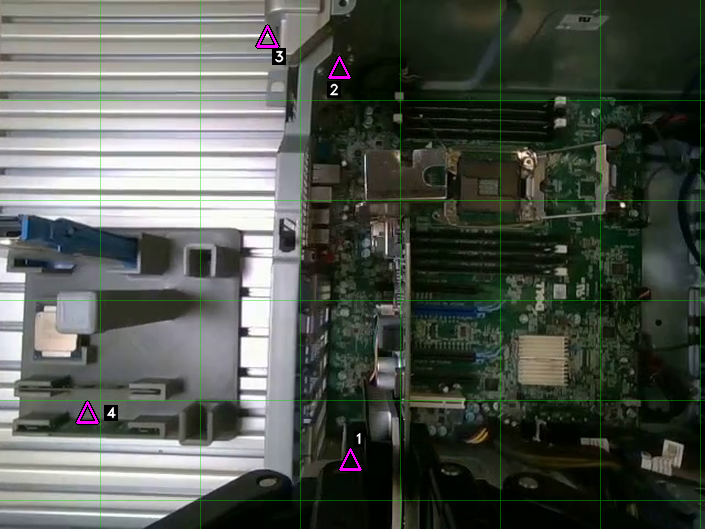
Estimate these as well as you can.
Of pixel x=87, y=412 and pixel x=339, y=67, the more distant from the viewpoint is pixel x=87, y=412.
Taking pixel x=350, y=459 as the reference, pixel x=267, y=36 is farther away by 332 millimeters.
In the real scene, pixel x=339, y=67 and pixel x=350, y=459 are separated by 297 millimeters, point to point.
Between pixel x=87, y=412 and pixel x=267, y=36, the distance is 417 millimeters.
